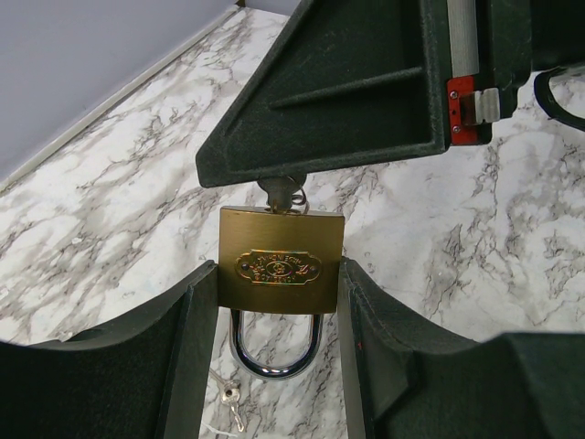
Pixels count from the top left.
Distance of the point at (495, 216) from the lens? About 36.4 centimetres.
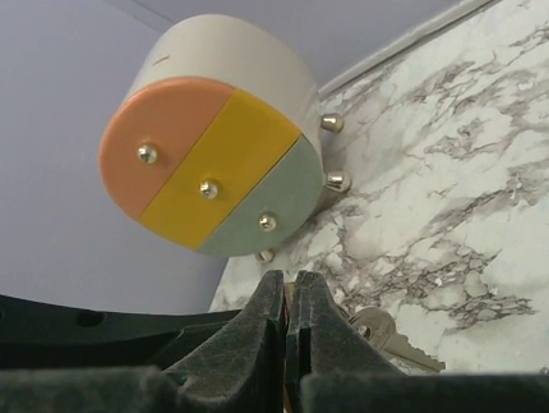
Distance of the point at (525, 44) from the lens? About 43.2 centimetres.
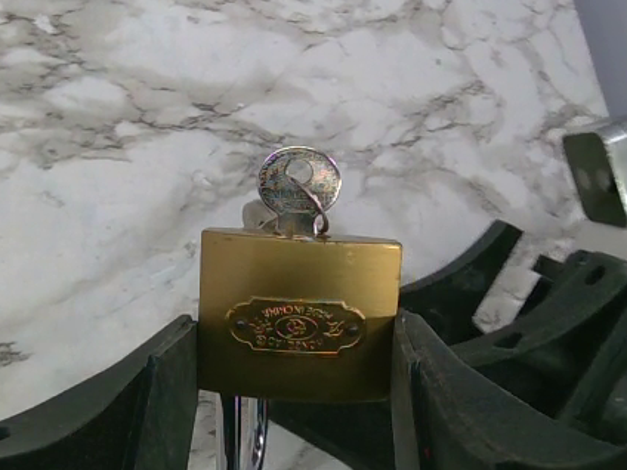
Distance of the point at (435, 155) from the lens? About 45.5 centimetres.
